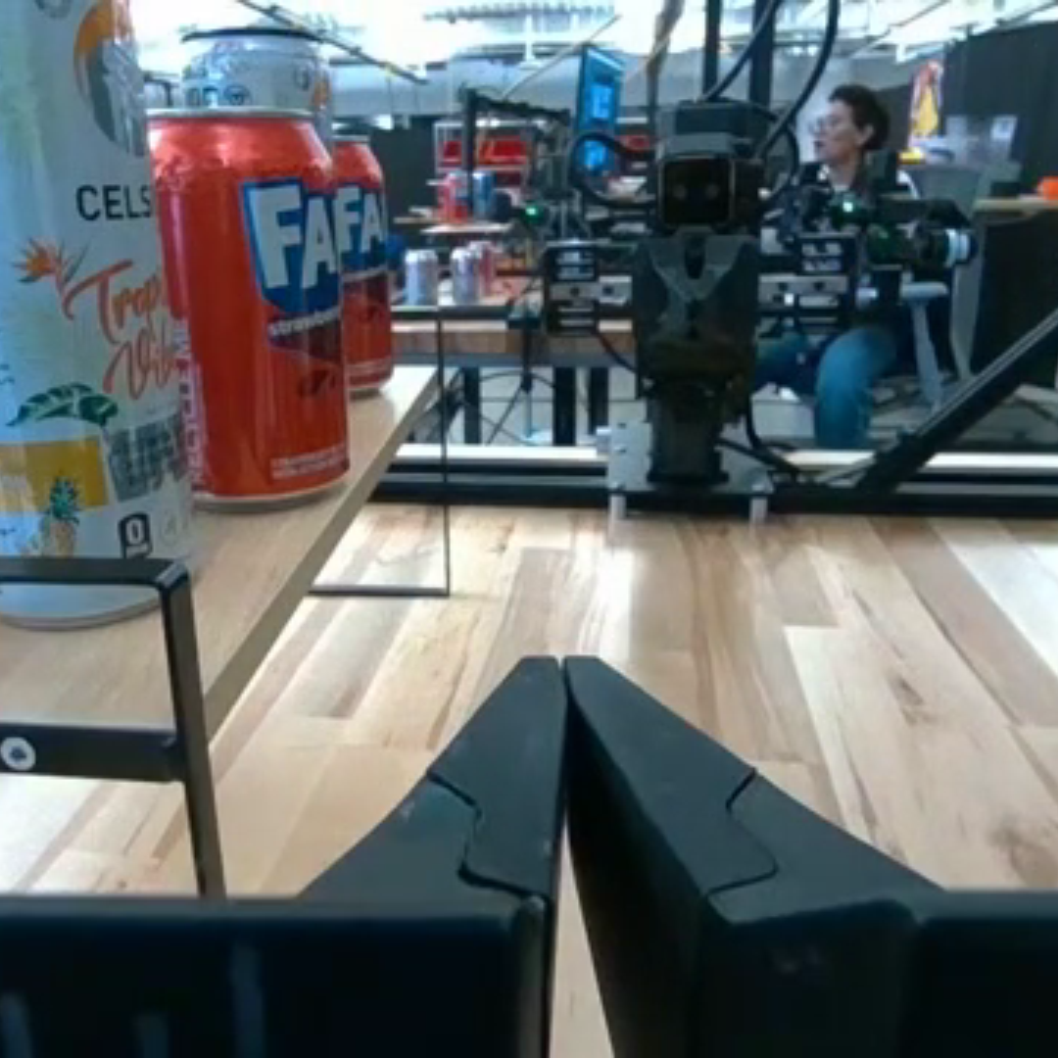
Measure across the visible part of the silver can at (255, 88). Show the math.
True size ≈ 5.3 cm
Edges: (183, 88), (330, 88)
Apparent size = 330 − 183 = 147 px
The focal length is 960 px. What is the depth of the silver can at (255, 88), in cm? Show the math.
Distance = focal length × true size / apparent size = 960 × 5.3 / 147 = 34.6 cm
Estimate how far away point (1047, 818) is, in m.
0.387
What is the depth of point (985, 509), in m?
0.723
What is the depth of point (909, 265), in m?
1.721
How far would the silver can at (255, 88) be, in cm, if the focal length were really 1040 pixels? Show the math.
Distance = focal length × true size / apparent size = 1040 × 5.3 / 147 = 37.5 cm
